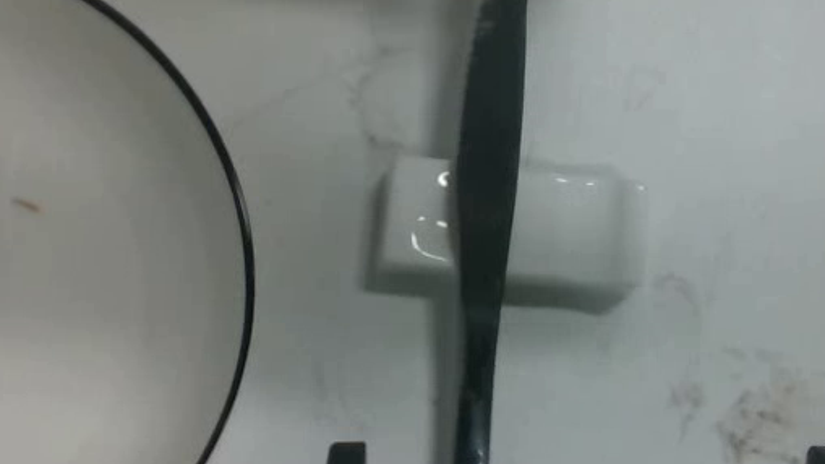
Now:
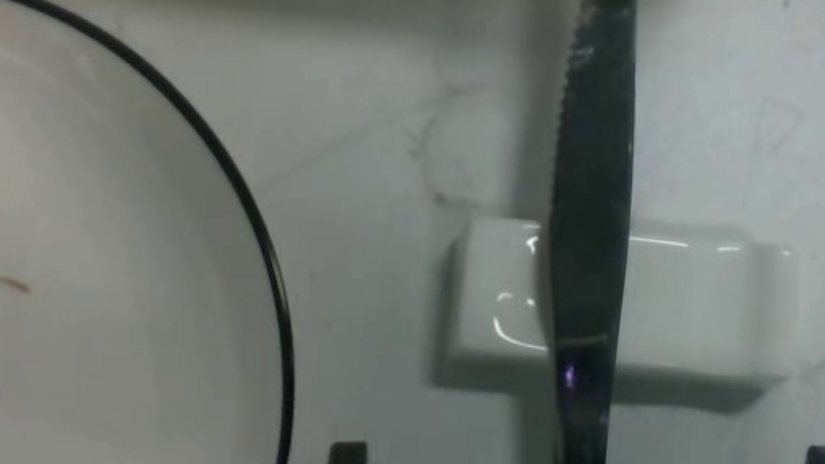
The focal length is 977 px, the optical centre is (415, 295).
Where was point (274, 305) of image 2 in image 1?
[237, 225]
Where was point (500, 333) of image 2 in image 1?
[417, 248]
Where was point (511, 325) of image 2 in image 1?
[426, 241]
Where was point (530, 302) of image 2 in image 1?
[441, 224]
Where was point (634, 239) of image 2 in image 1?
[523, 177]
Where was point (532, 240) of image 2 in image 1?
[444, 175]
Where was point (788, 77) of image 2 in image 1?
[654, 45]
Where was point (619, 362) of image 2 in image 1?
[509, 274]
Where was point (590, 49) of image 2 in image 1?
[491, 23]
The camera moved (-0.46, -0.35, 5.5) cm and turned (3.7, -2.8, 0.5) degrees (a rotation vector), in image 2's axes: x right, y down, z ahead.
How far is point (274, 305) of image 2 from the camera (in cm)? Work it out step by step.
In image 1: (237, 225)
Lens distortion: small
Corrected for the turn = (237, 225) rotated by (-3.7, 2.8, -0.5) degrees = (286, 290)
Parallax in y = 290 - 305 = -15 px
Pixels from centre = 290 - 295 = -5 px
Depth = (focal length * move down - pixels from centre * move ahead) / parallax = (977 * (-0.35) - (-5) * 5.5) / (-15) = (-341.95 - (-27.5)) / (-15) = -314.45 / (-15) = 21.0 cm
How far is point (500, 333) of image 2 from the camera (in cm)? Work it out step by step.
In image 1: (417, 248)
Lens distortion: small
Corrected for the turn = (417, 248) rotated by (-3.7, 2.8, -0.5) degrees = (465, 311)
Parallax in x = 465 - 500 = -35 px
Pixels from centre = 465 - 415 = 50 px
Depth = (focal length * move right - pixels from centre * move ahead) / parallax = (977 * (-0.46) - 50 * 5.5) / (-35) = (-449.42 - 275) / (-35) = -724.42 / (-35) = 20.7 cm
